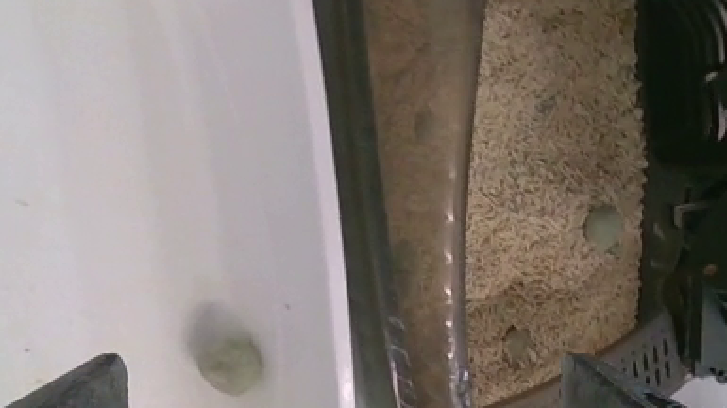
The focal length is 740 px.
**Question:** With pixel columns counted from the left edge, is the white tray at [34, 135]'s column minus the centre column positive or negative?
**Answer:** negative

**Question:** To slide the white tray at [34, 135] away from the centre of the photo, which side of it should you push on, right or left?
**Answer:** right

